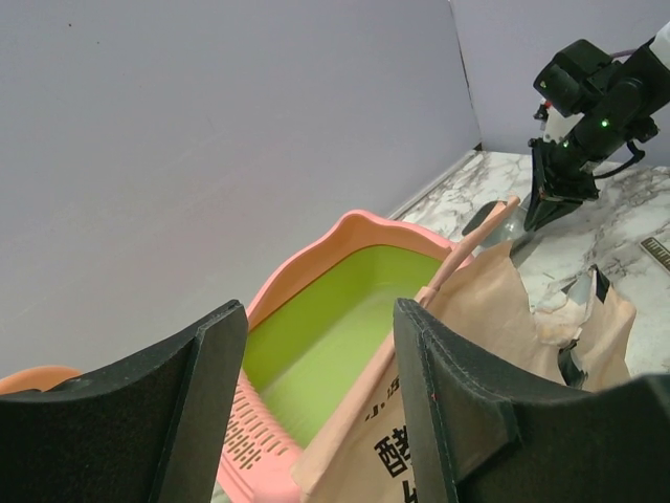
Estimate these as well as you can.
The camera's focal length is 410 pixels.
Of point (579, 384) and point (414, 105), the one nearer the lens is point (579, 384).
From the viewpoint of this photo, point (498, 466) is 2.3 in away.
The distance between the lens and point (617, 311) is 11.5 in.
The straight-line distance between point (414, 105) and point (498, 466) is 32.6 in.
